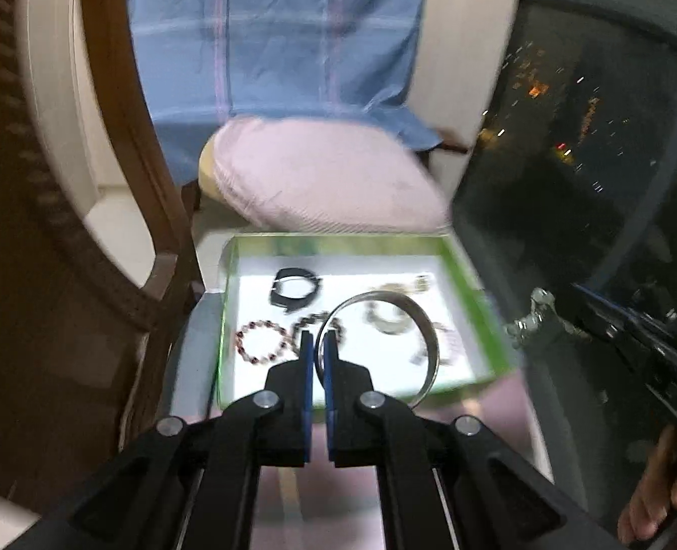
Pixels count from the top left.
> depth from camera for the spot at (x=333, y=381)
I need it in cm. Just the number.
9
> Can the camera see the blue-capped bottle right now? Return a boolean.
False
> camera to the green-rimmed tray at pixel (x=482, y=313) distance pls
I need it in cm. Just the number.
32
